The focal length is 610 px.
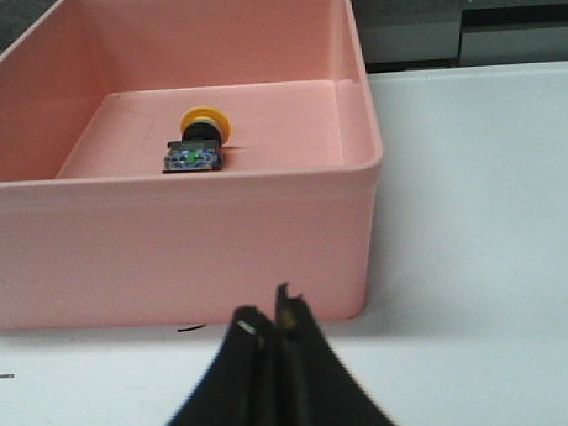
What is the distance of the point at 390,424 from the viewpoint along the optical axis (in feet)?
0.252

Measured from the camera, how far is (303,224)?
27.8cm

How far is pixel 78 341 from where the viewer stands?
325 mm

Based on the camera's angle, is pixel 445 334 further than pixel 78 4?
No

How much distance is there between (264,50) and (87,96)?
6.39 inches

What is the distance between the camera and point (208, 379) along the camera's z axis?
8.7 centimetres

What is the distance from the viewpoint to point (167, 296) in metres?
0.311

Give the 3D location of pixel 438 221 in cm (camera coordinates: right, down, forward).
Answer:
(9.7, 0.5, 38.8)

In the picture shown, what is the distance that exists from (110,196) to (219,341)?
0.099 metres

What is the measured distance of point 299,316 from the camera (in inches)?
4.19

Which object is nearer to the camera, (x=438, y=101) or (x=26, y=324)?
(x=26, y=324)

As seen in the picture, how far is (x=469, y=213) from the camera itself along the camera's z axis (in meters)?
0.393

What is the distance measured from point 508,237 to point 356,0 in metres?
0.271

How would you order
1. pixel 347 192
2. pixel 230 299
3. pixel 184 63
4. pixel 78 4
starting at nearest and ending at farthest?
pixel 347 192 → pixel 230 299 → pixel 78 4 → pixel 184 63

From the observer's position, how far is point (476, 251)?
0.364 metres

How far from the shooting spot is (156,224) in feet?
0.915

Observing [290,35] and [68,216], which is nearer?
[68,216]

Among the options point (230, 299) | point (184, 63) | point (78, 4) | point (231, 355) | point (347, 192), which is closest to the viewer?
point (231, 355)

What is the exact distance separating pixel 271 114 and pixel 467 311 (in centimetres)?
25.5

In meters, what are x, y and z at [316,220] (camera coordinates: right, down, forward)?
(0.015, 0.003, 0.276)

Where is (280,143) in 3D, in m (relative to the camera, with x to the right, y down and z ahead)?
(-0.002, -0.054, 0.474)

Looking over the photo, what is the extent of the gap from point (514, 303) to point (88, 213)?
0.222 metres

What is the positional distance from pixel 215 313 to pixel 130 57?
31.7cm
